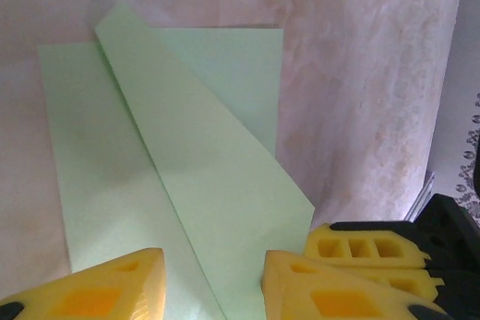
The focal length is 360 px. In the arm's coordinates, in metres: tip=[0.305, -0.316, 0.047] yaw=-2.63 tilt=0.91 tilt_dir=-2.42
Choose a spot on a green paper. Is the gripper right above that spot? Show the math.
Green paper: at (165, 100)
Where the gripper would land: (136, 227)
Gap right in the picture ≈ 0.010 m
Gap up in the picture ≈ 0.039 m
Picture right, in the arm's axes = (cos(yaw), sin(yaw)) = (cos(-2.63), sin(-2.63)) = (-0.872, -0.490)
Picture up, in the arm's axes = (-sin(yaw), cos(yaw)) = (0.490, -0.872)
Move = gap right × picture right + gap up × picture up = 0.010 × (-0.872, -0.490) + 0.039 × (0.490, -0.872) = (0.010, -0.039) m
Goal = tip + move = (0.305, -0.316) + (0.010, -0.039) = (0.315, -0.355) m
Distance to move = √(0.010² + (-0.039)²) = 0.040 m
Lined up (within 0.02 m)? 0.040 ≥ 0.02, so no
